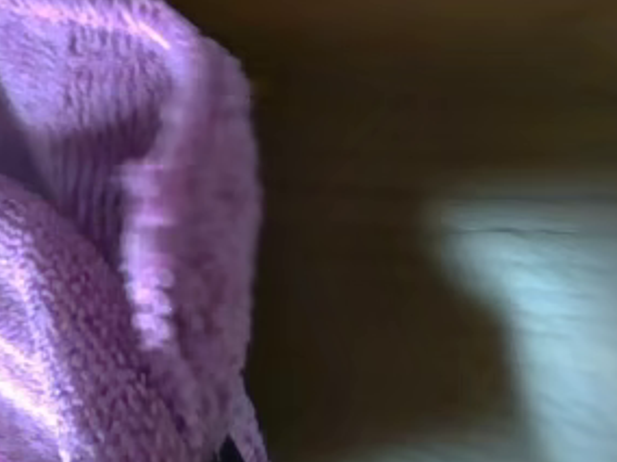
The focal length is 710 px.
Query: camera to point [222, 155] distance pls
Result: 3.7 inches
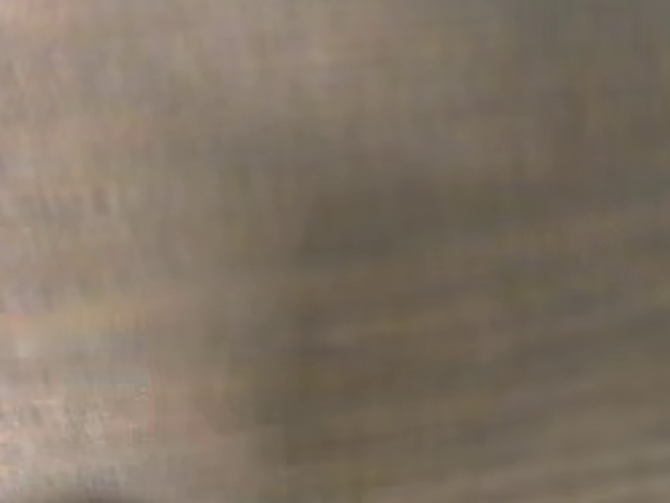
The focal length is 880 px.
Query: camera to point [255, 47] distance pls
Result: 6.9 inches
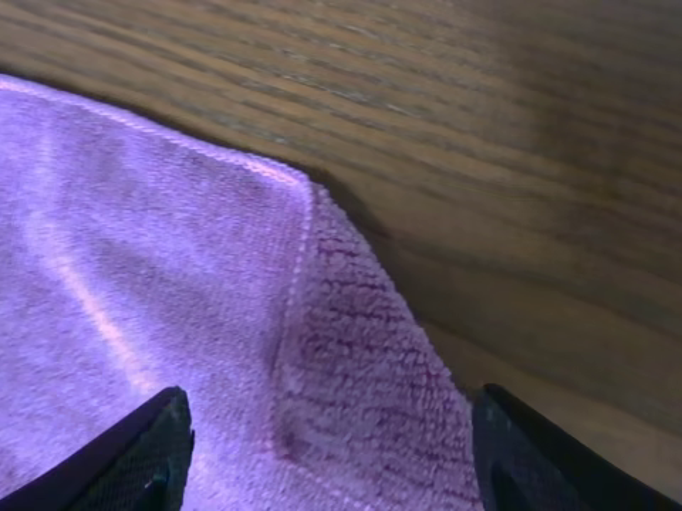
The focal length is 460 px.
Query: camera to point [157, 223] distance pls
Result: 5.3 inches
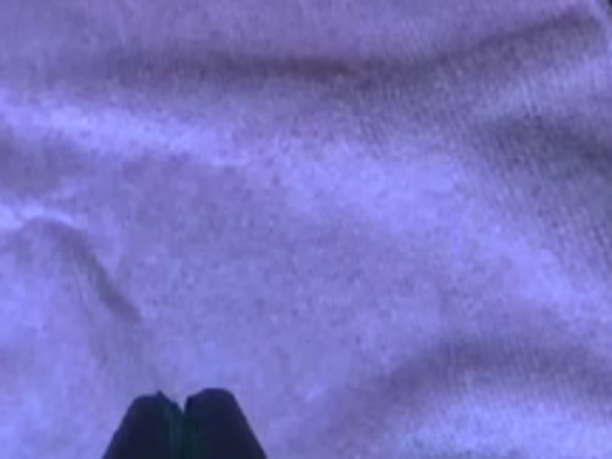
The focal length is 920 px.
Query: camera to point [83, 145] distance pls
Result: 10.5 inches
